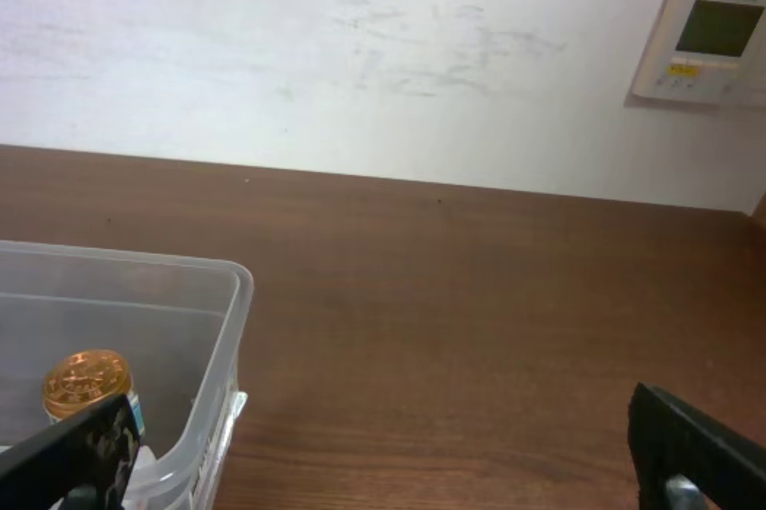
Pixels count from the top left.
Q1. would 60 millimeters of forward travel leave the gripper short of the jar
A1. yes

